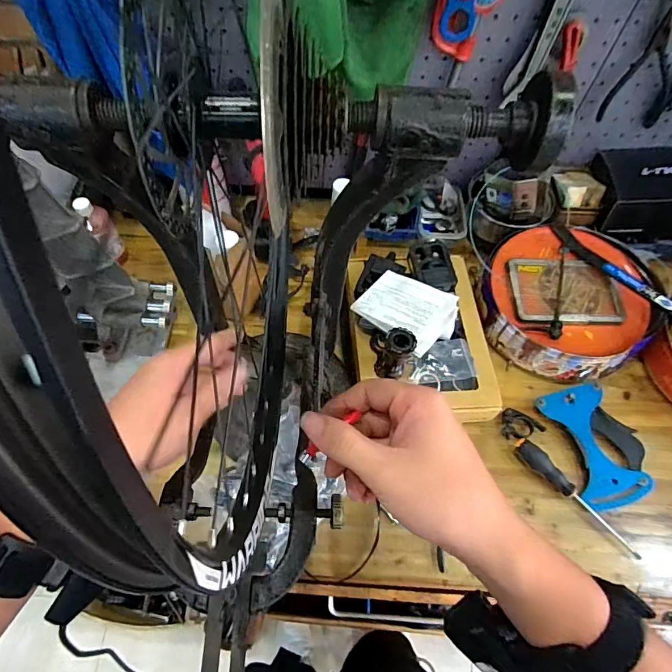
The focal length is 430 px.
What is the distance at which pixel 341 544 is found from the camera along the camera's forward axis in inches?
24.43

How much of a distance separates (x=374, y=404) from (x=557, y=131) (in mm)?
201

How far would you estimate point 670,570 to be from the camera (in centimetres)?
64.6

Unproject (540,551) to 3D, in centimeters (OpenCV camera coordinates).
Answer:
(10.7, 11.5, 22.5)

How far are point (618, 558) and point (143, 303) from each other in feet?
2.756

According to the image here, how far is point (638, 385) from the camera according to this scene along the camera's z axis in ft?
2.640

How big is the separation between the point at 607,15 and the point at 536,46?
0.107 m

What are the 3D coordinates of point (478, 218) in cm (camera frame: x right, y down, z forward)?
(28.9, -23.2, 93.9)

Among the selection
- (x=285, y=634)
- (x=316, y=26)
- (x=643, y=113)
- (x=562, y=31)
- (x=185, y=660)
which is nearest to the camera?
(x=316, y=26)

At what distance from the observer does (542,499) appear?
2.231 feet

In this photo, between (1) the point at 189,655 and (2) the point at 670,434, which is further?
(1) the point at 189,655

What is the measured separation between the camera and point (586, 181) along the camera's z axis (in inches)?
35.44

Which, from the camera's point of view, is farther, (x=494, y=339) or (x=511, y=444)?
(x=494, y=339)

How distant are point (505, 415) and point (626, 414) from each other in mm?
223

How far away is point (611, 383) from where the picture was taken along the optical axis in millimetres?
800

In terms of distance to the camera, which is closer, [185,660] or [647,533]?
[647,533]

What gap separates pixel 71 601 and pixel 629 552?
746 mm

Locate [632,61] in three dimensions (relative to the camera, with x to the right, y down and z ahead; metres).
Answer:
(0.470, -0.431, 0.774)

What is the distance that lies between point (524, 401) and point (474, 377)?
127 millimetres

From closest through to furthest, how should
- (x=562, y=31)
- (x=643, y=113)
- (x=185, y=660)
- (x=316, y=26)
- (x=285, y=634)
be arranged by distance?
1. (x=316, y=26)
2. (x=562, y=31)
3. (x=643, y=113)
4. (x=185, y=660)
5. (x=285, y=634)

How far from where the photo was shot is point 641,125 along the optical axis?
2.840 ft

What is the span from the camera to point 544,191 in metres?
0.834

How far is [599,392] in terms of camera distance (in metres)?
0.753
